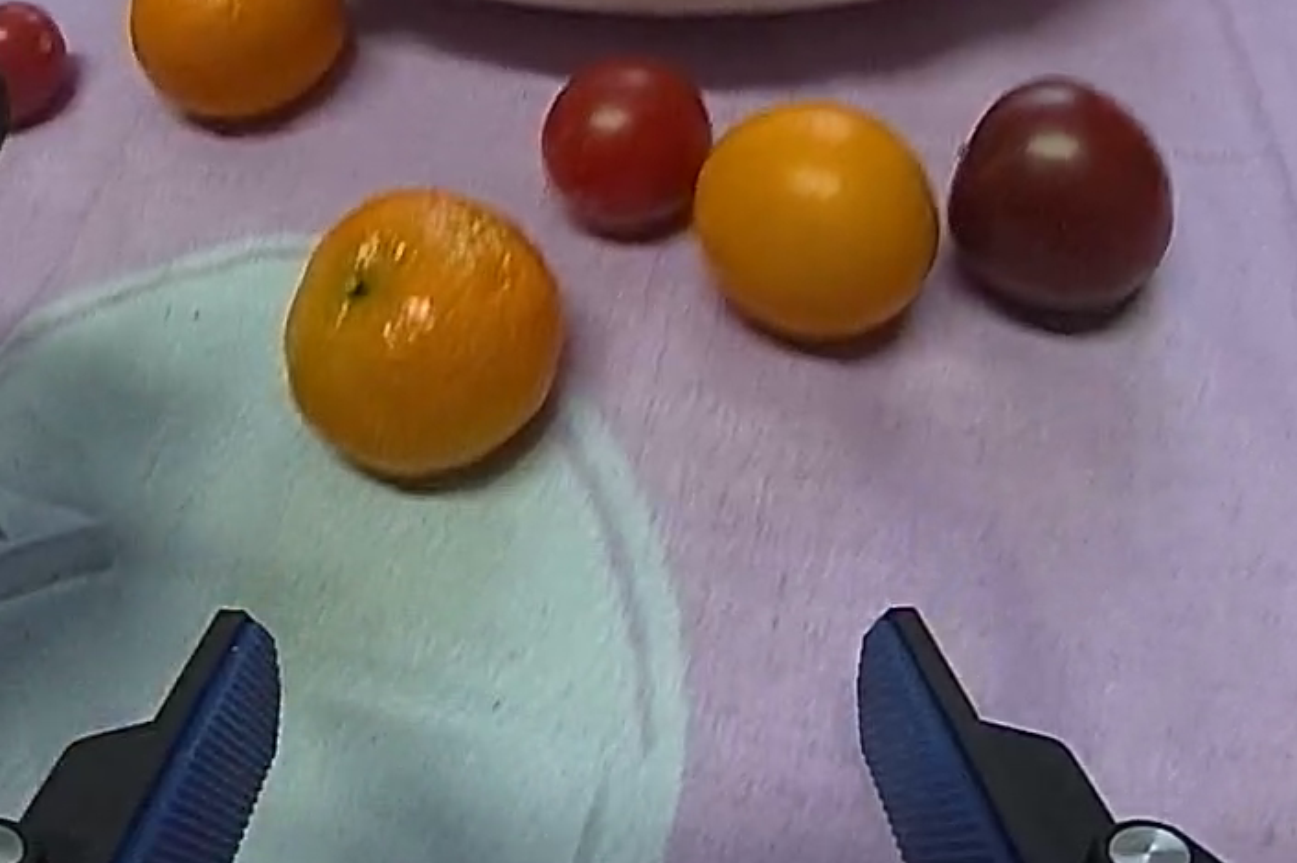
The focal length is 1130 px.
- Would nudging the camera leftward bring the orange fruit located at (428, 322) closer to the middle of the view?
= yes
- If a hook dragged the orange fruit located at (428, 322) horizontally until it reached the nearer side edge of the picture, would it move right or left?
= left
